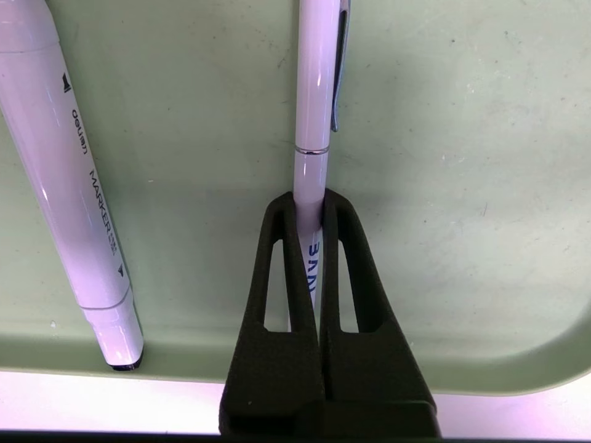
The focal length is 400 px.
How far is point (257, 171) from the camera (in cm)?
11.9
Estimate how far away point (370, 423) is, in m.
0.06
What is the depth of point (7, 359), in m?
0.16
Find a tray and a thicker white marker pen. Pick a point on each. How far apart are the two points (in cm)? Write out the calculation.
Tray: at (495, 160), depth ≈ 11.3 cm
Thicker white marker pen: at (10, 25), depth ≈ 8.5 cm
Difference in the image plane ≈ 12.2 cm
Depth difference = 11.3 − 8.5 = 2.8 cm
Straight-line distance = √(difference in the image plane² + depth difference²) = √(12.2² + 2.8²) = 12.5 cm
